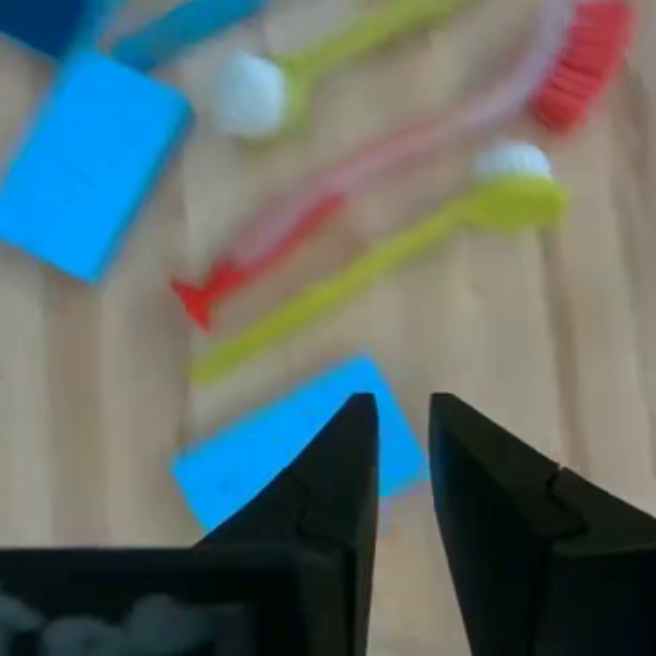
- the light blue sponge @ 112,124 depth (from camera): 29 centimetres
- TCP correction for the red brush @ 565,70: Right by 9 centimetres and up by 7 centimetres
- required lateral move for the yellow brush @ 516,201: Right
- gripper advance to level with the red brush @ 565,70: 21 centimetres
